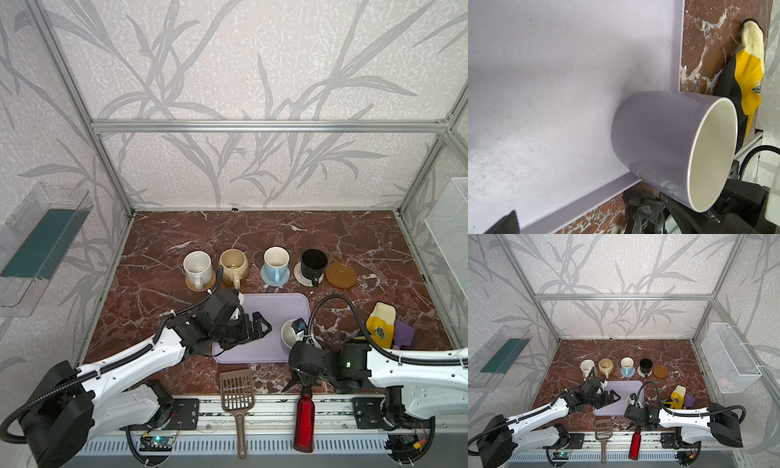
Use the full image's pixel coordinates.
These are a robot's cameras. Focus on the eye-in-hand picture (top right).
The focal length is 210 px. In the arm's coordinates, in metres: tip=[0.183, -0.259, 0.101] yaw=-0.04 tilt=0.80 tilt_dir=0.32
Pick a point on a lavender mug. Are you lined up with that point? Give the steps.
Lavender mug: at (665, 143)
Spot straight below the gripper: (533, 160)
Error right in the image ≈ 0.073 m
Error up in the image ≈ 0.011 m
Image right, in the arm's axes = (cos(yaw), sin(yaw)) = (cos(-0.04), sin(-0.04)) = (0.999, -0.040)
Image up, in the arm's axes = (-sin(yaw), cos(yaw)) = (0.040, 0.999)
Move = error right × image right + error up × image up = 0.073 × (0.999, -0.040) + 0.011 × (0.040, 0.999) = (0.073, 0.008) m
Target = tip + move = (0.183, -0.259) + (0.073, 0.008) = (0.256, -0.251) m
Length of the move = √(0.073² + 0.008²) = 0.073 m
Lined up (within 0.02 m)? 0.073 ≥ 0.02, so no
